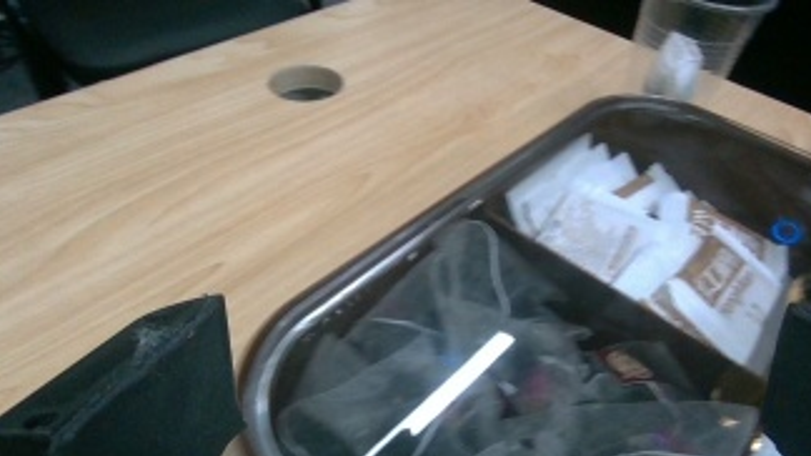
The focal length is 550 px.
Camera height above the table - 7.5 inches.
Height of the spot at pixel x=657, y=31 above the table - 2.5 inches.
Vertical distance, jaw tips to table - 3.9 inches.
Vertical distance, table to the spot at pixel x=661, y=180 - 1.1 inches.
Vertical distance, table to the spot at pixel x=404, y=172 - 0.0 inches.
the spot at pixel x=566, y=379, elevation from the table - 2.0 inches.
